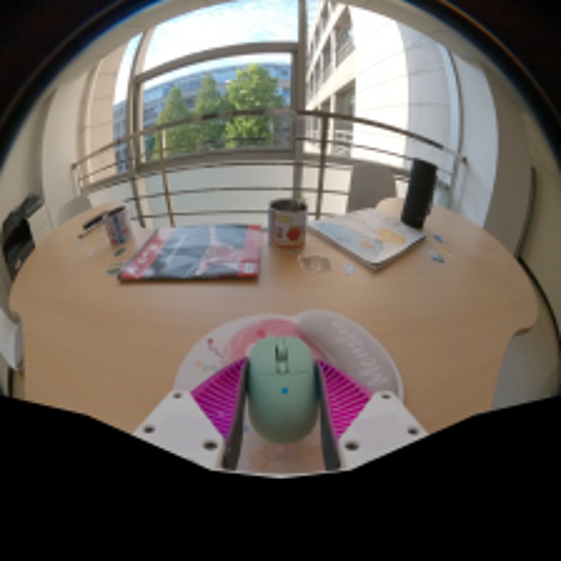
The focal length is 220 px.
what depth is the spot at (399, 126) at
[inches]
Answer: 54.4 in or so.
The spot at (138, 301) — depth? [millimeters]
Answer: 302 mm.
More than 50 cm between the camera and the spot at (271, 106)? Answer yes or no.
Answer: Yes
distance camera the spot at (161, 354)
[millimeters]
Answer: 235 mm from the camera.
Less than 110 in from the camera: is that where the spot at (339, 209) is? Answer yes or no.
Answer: Yes
